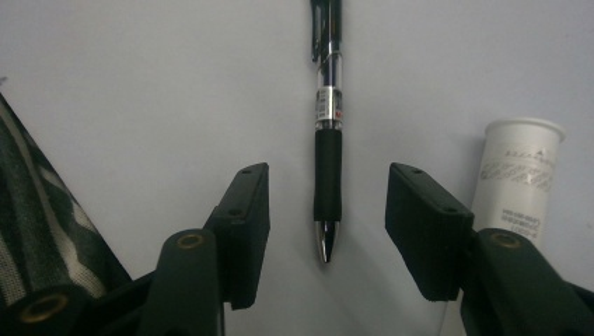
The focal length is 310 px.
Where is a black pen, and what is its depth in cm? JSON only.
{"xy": [329, 160], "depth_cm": 12.5}
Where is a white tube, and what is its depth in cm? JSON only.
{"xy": [523, 174], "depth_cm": 11.0}
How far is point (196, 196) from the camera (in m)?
0.132
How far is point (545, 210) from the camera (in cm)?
10.9
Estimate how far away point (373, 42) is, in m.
0.149
